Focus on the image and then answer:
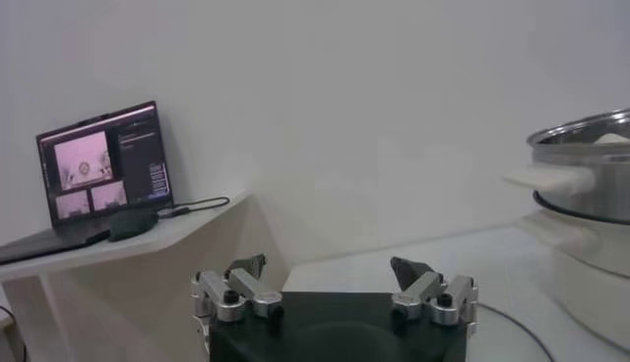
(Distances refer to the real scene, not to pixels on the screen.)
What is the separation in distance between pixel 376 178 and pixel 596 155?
44.3 centimetres

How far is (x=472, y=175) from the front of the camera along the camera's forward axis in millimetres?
688

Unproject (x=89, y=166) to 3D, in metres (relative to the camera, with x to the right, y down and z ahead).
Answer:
(-0.561, -0.039, 0.790)

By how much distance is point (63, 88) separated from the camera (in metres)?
0.813

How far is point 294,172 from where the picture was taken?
75.2cm

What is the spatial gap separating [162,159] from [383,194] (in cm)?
51.8

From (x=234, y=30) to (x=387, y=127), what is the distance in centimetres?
40.2

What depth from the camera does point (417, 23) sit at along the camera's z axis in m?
0.655

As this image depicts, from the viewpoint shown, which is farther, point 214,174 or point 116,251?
point 214,174

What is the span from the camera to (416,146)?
0.697 meters

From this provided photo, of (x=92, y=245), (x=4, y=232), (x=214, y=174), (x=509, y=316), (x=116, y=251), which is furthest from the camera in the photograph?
(x=4, y=232)

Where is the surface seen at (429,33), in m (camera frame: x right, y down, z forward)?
(0.230, -0.302, 0.655)

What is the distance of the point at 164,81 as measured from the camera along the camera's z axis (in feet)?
2.518

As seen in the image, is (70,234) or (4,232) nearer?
(70,234)

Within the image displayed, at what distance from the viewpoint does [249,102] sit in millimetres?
742

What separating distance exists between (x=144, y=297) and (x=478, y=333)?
2.735 feet

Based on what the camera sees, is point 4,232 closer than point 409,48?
No

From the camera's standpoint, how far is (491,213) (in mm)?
694

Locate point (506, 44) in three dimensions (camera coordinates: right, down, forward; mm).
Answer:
(376, -273, 636)

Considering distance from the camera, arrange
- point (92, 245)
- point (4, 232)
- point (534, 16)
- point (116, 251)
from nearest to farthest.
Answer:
1. point (116, 251)
2. point (92, 245)
3. point (534, 16)
4. point (4, 232)

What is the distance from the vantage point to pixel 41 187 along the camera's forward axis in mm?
871

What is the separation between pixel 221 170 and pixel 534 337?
66.6 centimetres

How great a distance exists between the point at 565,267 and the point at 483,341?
0.438 ft
